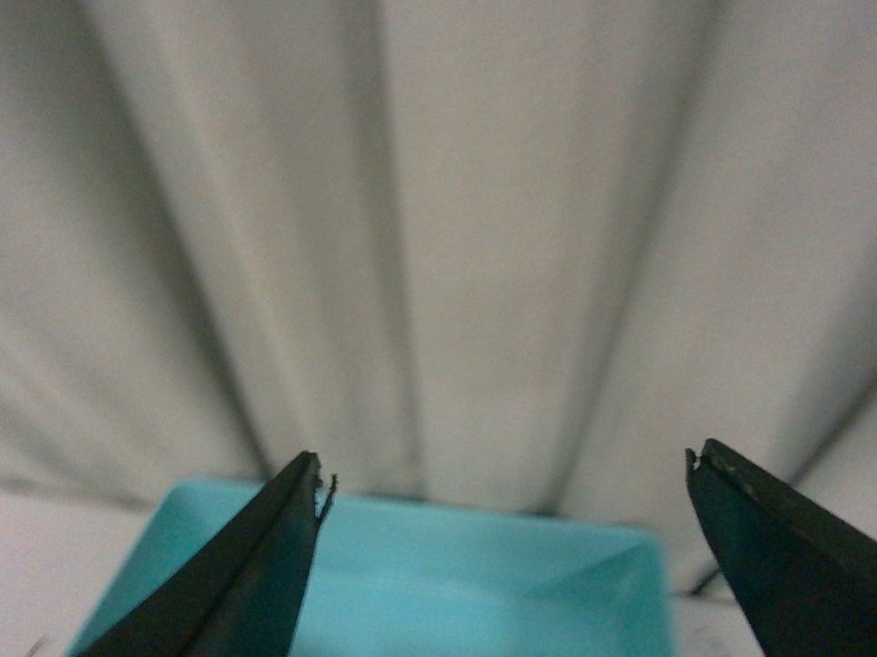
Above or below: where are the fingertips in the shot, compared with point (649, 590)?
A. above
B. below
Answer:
A.
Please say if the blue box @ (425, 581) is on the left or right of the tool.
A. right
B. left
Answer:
B.
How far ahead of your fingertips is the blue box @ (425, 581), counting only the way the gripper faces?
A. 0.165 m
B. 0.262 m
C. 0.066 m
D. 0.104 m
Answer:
A.
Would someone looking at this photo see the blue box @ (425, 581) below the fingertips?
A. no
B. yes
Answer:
B.
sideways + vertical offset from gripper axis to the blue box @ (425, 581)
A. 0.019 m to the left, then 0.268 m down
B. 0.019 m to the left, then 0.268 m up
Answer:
A.
